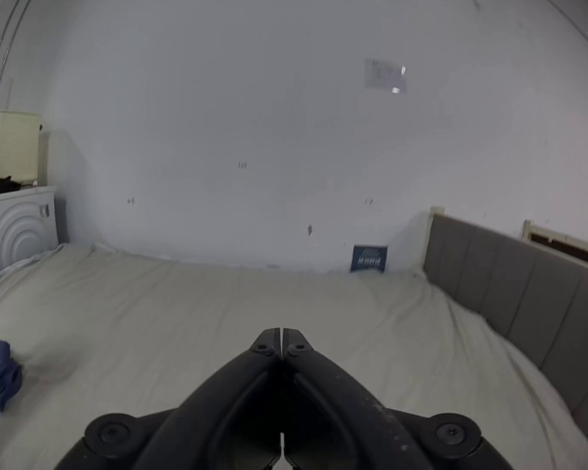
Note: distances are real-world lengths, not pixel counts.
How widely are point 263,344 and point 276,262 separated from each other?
3.631 feet

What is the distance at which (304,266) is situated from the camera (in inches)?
47.18

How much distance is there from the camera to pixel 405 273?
110.2 cm

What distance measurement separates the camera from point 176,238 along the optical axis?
46.44 inches

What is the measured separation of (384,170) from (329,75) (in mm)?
532

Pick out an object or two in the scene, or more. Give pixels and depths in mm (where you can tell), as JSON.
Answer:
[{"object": "pale box", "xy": [13, 146]}, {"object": "grey padded headboard", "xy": [543, 297]}, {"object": "cream sheet", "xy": [185, 309], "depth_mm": 675}]

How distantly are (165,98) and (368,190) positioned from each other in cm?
113.9

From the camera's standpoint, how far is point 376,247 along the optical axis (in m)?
1.175

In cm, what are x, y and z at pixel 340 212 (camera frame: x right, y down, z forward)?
(22.0, -10.6, 114.2)

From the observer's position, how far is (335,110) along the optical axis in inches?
40.71

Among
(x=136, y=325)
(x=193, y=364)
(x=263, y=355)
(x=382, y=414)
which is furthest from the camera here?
(x=136, y=325)

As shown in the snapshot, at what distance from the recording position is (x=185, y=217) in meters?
1.156

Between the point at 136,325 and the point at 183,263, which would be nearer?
the point at 136,325

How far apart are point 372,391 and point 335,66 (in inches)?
49.50

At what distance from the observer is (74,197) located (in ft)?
3.757

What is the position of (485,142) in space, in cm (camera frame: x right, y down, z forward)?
(108.1, -50.5, 103.4)

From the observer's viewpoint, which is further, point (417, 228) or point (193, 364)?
point (417, 228)

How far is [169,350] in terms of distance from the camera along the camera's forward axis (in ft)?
1.600
